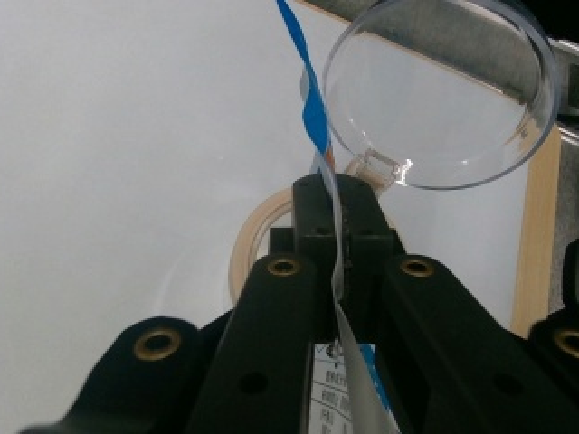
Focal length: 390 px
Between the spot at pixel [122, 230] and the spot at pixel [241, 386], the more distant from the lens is the spot at pixel [122, 230].
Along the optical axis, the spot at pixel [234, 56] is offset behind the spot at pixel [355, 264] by twenty-one centimetres.
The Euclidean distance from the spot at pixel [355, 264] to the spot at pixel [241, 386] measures five centimetres.
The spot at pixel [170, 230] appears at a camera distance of twenty-five centimetres.
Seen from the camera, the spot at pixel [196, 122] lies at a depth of twenty-eight centimetres.
